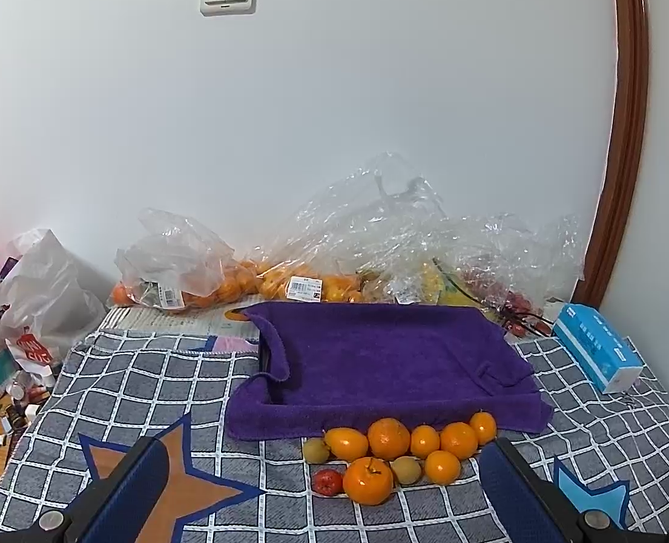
**Question:** Quick one: depth of point (550, 269)?
A) 64 cm
B) 25 cm
C) 16 cm
D) 40 cm
**Answer:** A

**Question:** What is the depth value of point (67, 530)?
A) 11 cm
B) 3 cm
C) 5 cm
D) 7 cm
**Answer:** C

**Question:** Could you tell me how far apart point (407, 336) and point (67, 530) really are?
A) 17 cm
B) 50 cm
C) 29 cm
**Answer:** B

**Question:** distance camera point (627, 199)
A) 119 cm
B) 17 cm
C) 32 cm
D) 62 cm
**Answer:** D

**Question:** Who's farther from the camera here, point (280, 91) or point (153, 391)?
A) point (153, 391)
B) point (280, 91)
**Answer:** B

**Question:** What's the range from the camera to point (407, 336)?
A) 184 cm
B) 346 cm
C) 52 cm
D) 98 cm
**Answer:** C

**Question:** please estimate depth for point (60, 152)
A) 75 cm
B) 53 cm
**Answer:** B

